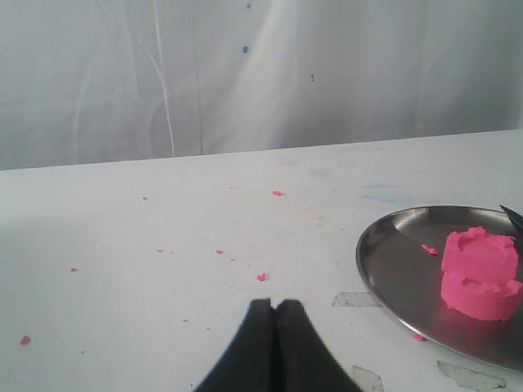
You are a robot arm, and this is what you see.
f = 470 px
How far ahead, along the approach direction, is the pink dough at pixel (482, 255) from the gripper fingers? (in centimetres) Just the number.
27.7
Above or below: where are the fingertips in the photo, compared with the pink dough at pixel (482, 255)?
below
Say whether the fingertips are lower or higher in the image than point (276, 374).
higher
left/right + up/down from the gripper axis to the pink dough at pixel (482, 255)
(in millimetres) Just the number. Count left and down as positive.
[-186, 114]
